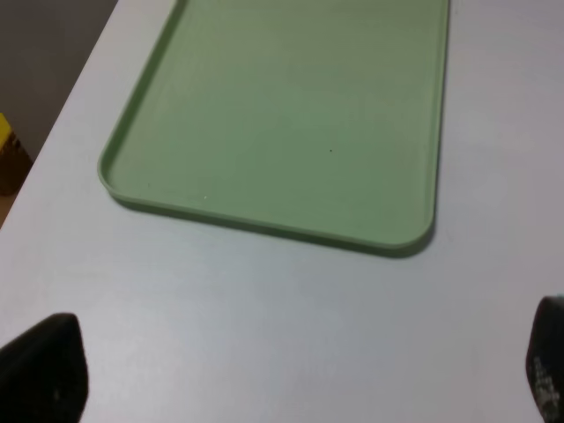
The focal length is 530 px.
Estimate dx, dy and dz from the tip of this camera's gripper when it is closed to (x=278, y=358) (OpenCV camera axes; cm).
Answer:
(-0.8, 6.0, 21.2)

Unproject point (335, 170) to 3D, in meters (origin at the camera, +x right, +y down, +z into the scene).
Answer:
(0.038, -0.035, 0.415)

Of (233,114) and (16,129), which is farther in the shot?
(16,129)

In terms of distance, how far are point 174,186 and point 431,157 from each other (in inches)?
7.88

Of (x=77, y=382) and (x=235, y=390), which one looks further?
(x=235, y=390)

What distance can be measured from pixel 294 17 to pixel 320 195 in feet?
0.684

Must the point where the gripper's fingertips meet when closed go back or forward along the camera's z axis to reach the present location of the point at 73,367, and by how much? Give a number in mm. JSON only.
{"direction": "back", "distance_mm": 23}

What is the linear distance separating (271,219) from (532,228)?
0.189m

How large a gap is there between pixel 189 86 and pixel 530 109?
29.1 centimetres

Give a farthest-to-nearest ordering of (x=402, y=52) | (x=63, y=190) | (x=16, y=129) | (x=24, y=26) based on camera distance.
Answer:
1. (x=16, y=129)
2. (x=24, y=26)
3. (x=402, y=52)
4. (x=63, y=190)

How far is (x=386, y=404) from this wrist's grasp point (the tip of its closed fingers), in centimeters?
22.3

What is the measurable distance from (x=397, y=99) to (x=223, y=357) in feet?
0.855

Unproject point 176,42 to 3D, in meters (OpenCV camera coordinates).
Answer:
(-0.100, -0.158, 0.493)

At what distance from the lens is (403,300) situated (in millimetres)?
359

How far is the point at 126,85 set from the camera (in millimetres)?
466

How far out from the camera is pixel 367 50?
0.490m

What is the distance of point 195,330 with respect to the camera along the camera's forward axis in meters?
0.346

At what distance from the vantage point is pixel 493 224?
39.2 centimetres

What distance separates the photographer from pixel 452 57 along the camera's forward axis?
1.608ft

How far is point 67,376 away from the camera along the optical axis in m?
0.093

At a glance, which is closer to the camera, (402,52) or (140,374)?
(140,374)

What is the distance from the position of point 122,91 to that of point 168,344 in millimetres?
234

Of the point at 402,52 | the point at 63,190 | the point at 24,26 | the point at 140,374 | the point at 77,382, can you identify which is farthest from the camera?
the point at 24,26

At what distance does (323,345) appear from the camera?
0.341 metres

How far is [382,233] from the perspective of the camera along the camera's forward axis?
1.259ft

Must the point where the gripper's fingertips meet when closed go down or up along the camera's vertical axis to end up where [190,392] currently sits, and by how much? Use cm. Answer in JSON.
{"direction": "down", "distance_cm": 7.7}

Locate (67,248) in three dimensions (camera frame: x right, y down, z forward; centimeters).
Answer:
(-15.3, 2.3, 37.8)
